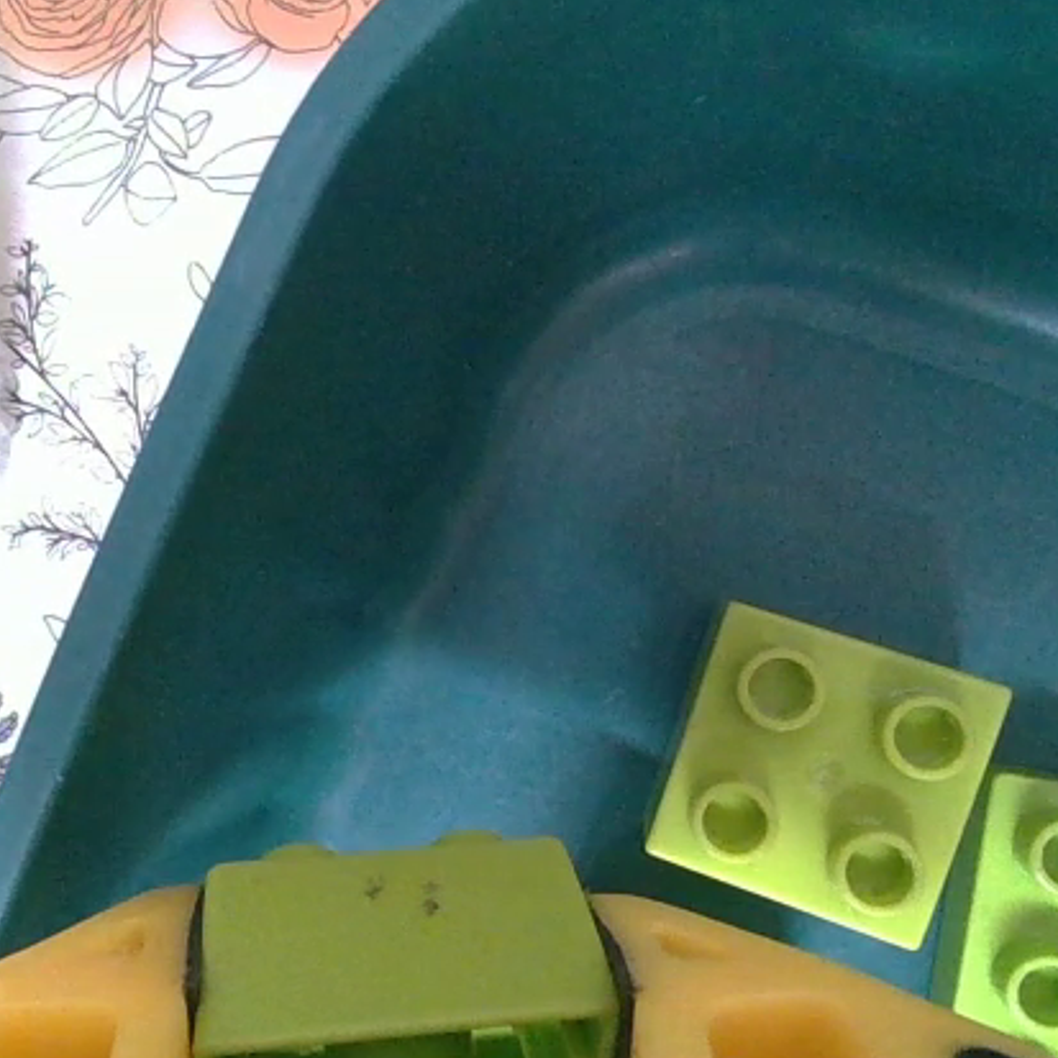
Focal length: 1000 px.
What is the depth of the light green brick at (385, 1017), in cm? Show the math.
Actual span ≈ 3.2 cm
Endpoints: (190, 1017), (628, 1017)
Span in the image = 628 - 190 = 438 px
Distance from the camera = focal length × actual span / span in the image = 1000 × 3.2 / 438 = 7.3 cm
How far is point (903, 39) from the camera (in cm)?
9.1
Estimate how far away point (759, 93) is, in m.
0.101
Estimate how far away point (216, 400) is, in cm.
8.4
